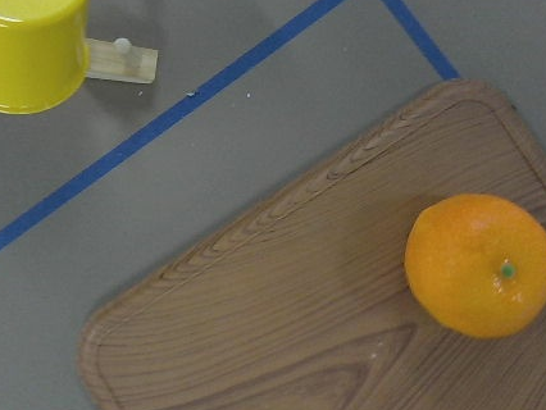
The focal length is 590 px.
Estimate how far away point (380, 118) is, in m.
0.37
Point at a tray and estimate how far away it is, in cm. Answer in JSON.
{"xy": [283, 341], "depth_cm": 34.7}
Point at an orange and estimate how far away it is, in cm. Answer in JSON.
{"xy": [479, 258], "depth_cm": 29.3}
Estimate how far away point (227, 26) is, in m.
0.37
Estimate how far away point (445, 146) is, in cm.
35.2
